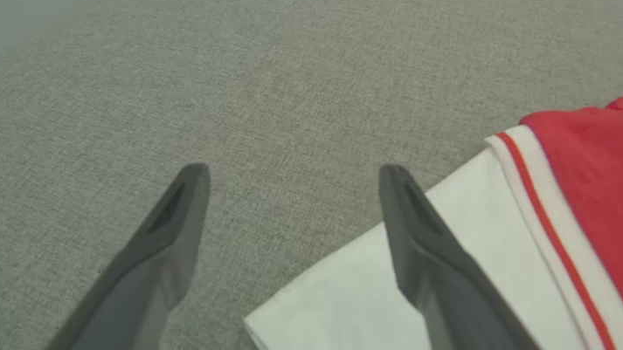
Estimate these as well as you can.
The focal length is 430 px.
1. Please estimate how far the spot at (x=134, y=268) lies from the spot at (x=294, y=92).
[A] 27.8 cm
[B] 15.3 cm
B
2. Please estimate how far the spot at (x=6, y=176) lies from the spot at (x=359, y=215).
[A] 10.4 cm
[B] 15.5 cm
B
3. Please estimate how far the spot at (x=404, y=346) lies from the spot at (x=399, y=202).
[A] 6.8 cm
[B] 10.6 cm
A
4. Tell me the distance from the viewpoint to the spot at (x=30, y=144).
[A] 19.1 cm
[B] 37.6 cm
A
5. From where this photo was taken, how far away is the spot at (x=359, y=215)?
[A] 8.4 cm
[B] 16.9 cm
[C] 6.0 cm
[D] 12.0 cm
B
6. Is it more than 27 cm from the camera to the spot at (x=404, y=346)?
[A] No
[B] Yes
A
